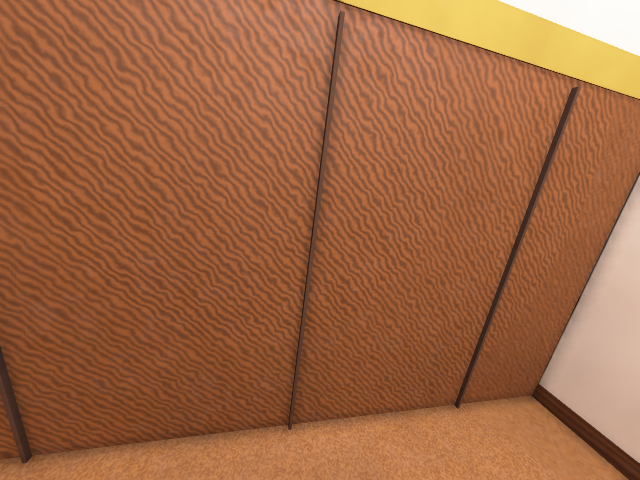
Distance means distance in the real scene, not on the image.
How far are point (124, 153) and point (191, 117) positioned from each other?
148 millimetres

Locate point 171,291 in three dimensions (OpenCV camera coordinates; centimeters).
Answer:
(-35.3, 12.3, 53.5)

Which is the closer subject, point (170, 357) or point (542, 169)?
point (170, 357)

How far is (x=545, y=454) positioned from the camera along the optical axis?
0.750 metres

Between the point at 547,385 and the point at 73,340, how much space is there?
1604 millimetres

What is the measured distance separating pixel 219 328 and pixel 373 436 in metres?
0.618

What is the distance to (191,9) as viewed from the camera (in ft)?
1.315

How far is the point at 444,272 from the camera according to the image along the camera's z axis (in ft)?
2.249

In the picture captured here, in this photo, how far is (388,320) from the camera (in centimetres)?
69.4

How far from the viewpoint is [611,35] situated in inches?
22.71

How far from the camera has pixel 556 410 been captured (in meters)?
0.891

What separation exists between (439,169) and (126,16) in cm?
70.3

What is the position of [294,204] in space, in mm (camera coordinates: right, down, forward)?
(-61, -85, 536)

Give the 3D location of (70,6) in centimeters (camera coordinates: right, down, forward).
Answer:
(-41.1, -38.4, 37.0)

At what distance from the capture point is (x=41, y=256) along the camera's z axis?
461 mm

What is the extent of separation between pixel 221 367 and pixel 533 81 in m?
1.110

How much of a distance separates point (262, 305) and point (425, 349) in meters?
0.573

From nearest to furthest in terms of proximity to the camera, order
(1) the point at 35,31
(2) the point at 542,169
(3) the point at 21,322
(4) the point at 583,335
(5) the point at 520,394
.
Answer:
(1) the point at 35,31 → (3) the point at 21,322 → (2) the point at 542,169 → (4) the point at 583,335 → (5) the point at 520,394

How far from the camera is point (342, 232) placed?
0.581m

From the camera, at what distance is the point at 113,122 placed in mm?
424

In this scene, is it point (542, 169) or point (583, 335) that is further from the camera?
point (583, 335)

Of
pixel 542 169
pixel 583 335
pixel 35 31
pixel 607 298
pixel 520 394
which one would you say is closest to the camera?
pixel 35 31
